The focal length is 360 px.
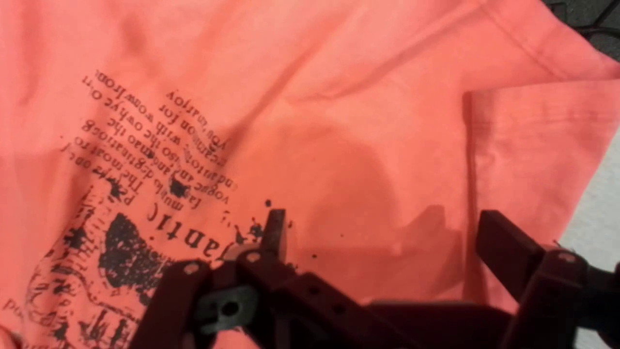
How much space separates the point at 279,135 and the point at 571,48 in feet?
0.494

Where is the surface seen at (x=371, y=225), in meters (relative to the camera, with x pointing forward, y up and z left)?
(0.191, -0.027, -0.032)

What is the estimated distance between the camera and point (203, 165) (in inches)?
7.63

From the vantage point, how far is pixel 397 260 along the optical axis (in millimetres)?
193

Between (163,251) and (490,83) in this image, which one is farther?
(163,251)

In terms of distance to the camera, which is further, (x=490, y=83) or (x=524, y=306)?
(x=490, y=83)

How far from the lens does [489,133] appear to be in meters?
0.179

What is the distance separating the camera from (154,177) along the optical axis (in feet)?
0.647

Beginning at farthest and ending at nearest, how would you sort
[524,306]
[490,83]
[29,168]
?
[29,168] → [490,83] → [524,306]

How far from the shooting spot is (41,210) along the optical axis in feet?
0.666

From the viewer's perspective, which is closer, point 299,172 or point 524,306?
point 524,306

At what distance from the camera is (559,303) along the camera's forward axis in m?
0.087

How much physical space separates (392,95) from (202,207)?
119 millimetres

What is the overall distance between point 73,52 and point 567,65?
25.5 centimetres

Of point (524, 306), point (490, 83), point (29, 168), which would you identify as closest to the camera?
point (524, 306)

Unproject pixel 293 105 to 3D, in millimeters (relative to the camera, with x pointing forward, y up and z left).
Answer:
(188, 37, 10)

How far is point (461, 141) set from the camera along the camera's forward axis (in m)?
0.183

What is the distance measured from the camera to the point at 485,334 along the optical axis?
8.5 cm

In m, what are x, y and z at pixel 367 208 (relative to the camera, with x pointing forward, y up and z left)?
(0.190, -0.018, -0.030)

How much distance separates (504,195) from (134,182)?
0.653 ft

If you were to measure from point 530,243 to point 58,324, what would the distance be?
24.7cm

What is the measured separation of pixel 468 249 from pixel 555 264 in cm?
8.2

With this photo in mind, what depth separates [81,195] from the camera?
0.201 metres
